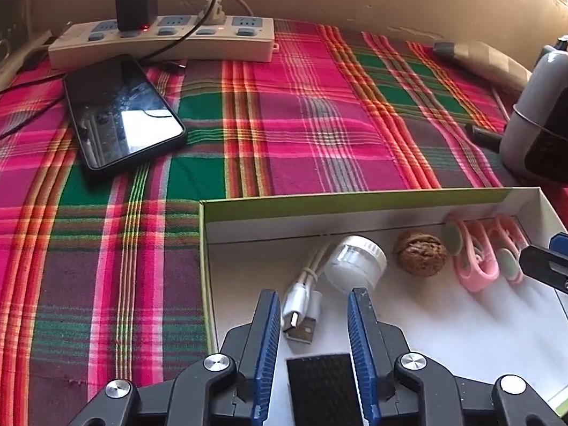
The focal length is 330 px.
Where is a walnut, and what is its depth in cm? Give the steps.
Position in the image: (420, 252)
Opposite edges: (411, 274), (430, 234)
Apparent span = √((430 − 411)² + (274 − 234)²) = 44 px
Physical span ≈ 2.4 cm
Depth = focal length × physical span ÷ apparent span = 330 × 2.4 ÷ 44 = 18.0 cm
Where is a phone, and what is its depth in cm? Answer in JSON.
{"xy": [122, 114], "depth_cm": 20.9}
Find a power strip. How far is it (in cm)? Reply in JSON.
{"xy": [162, 37], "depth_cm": 26.9}
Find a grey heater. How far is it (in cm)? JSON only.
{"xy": [559, 119], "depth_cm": 22.0}
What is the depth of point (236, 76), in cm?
27.9
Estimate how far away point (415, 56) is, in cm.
41.9
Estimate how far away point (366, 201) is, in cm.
17.4
